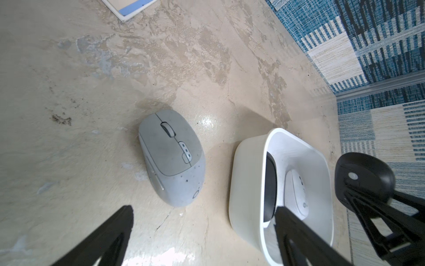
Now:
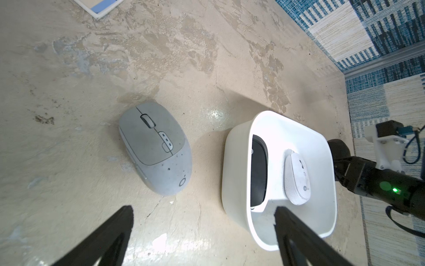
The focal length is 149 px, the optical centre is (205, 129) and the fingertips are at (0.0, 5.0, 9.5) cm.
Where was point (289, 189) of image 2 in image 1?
[289, 204]
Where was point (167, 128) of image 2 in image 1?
[187, 138]
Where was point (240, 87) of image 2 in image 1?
[248, 101]
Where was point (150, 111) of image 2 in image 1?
[170, 119]
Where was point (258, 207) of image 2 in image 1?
[267, 223]
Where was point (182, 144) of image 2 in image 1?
[199, 155]
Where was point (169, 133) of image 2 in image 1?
[188, 143]
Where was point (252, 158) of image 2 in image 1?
[265, 174]
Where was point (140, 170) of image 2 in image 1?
[159, 180]
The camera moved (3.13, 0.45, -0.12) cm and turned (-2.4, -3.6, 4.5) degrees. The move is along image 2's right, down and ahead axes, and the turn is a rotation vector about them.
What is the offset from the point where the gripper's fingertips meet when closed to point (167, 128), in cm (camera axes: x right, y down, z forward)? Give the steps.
In image 1: (187, 138)
Lens distortion: small
Corrected for the turn = (187, 138) rotated by (2.4, 3.6, -4.5) degrees = (197, 133)
Shift in x = 197 - 167 = 30 px
Pixels from centre = 197 - 205 = -8 px
Depth = (focal length * move right - pixels from centre * move ahead) / shift = (149 * 3.13 - (-8) * (-0.12)) / 30 = (466.37 - 0.96) / 30 = 465.41 / 30 = 15.5 cm
Right of the camera = (x - centre x) * depth / focal length = (167 - 205) * 15.5 / 149 = -4.0 cm
Down from the camera = (y - centre y) * depth / focal length = (128 - 129) * 15.5 / 149 = -0.1 cm
From the fingertips = (right, down, depth) - fingertips = (-4.0, -0.1, 15.5) - (0.0, 5.0, 9.5) = (-4.0, -5.1, 6.0) cm
If I closed now, would that point be between the fingertips? no
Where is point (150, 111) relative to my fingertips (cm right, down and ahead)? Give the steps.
In image 1: (170, 119)
Lens distortion: small
Corrected for the turn = (170, 119) rotated by (2.4, 3.6, -4.5) degrees = (179, 115)
Shift in x = 179 - 150 = 29 px
Pixels from centre = 179 - 205 = -26 px
Depth = (focal length * move right - pixels from centre * move ahead) / shift = (149 * 3.13 - (-26) * (-0.12)) / 29 = (466.37 - 3.12) / 29 = 463.25 / 29 = 16.0 cm
Right of the camera = (x - centre x) * depth / focal length = (150 - 205) * 16.0 / 149 = -5.9 cm
Down from the camera = (y - centre y) * depth / focal length = (111 - 129) * 16.0 / 149 = -1.9 cm
From the fingertips = (right, down, depth) - fingertips = (-5.9, -1.9, 16.0) - (0.0, 5.0, 9.5) = (-5.9, -6.9, 6.5) cm
If I closed now, would that point be between the fingertips? no
